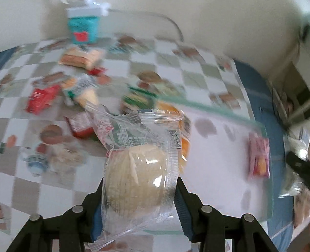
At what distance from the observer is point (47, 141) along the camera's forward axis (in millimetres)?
220

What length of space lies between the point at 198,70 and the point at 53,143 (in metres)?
0.390

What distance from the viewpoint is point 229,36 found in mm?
411

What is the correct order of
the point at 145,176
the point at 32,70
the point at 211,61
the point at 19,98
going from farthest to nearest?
the point at 211,61
the point at 32,70
the point at 19,98
the point at 145,176

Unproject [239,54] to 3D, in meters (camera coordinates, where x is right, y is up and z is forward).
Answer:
(0.337, 0.288, 0.472)

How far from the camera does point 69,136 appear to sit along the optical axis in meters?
0.234

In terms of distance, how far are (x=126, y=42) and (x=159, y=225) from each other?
1.502ft

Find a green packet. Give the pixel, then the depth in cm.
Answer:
(139, 98), 27.3 cm

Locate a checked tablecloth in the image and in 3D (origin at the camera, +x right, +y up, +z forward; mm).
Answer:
(19,175), at (-243, -82, 176)

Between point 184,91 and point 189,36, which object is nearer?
point 184,91

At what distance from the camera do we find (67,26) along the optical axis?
1.147ft

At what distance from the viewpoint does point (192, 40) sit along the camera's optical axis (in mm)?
448

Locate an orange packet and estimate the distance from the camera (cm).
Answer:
[185, 143], 22.9 cm

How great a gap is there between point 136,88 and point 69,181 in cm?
21.5

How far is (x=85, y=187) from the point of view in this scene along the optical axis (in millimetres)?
202

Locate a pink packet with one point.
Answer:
(259, 157)

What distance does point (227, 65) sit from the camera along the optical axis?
43.8 cm

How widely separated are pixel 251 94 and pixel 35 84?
615 mm

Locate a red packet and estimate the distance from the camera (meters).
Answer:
[43,98], 0.211 meters

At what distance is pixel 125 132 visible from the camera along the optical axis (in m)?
0.104

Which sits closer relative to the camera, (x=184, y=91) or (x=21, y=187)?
(x=21, y=187)

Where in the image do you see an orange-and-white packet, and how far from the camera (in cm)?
[81,58], 28.7 cm

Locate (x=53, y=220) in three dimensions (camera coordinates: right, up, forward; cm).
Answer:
(-5.6, -5.2, 5.7)
